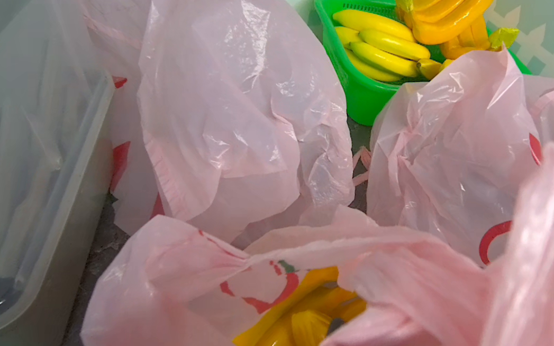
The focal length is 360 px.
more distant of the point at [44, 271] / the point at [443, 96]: the point at [443, 96]
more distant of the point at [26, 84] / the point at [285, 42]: the point at [285, 42]
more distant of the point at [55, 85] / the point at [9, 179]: the point at [55, 85]
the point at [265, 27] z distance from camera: 28.4 cm
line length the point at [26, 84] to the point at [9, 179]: 5.5 cm
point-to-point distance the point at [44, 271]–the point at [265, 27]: 20.8 cm
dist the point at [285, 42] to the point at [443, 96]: 16.7 cm
